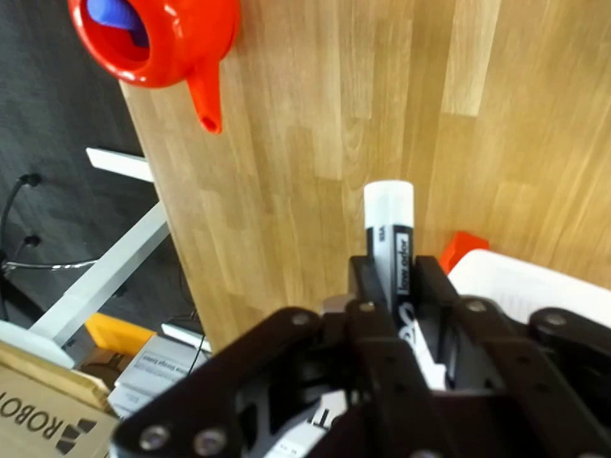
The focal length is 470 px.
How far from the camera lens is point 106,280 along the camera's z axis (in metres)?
1.192

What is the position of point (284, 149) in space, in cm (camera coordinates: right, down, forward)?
(-2.0, -7.7, 44.9)

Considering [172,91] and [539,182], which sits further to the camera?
[172,91]

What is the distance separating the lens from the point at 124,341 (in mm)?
2807

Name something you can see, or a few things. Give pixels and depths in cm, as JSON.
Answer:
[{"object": "marker", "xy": [394, 264], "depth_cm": 16.6}]

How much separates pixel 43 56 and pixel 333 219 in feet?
5.219

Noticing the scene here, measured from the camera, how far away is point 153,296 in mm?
2312

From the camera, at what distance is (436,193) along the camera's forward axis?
0.410 m

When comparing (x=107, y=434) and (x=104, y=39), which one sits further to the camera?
(x=107, y=434)

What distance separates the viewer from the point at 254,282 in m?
0.607

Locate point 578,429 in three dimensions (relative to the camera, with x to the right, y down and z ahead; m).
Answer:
(0.044, 0.032, 0.074)

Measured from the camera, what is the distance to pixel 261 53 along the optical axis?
39.2 centimetres

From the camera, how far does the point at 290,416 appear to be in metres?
0.117

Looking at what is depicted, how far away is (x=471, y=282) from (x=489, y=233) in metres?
0.077

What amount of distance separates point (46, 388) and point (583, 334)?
1159mm

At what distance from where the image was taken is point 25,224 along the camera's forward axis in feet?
8.263

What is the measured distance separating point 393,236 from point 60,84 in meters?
1.844

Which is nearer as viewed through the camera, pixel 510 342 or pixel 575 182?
pixel 510 342
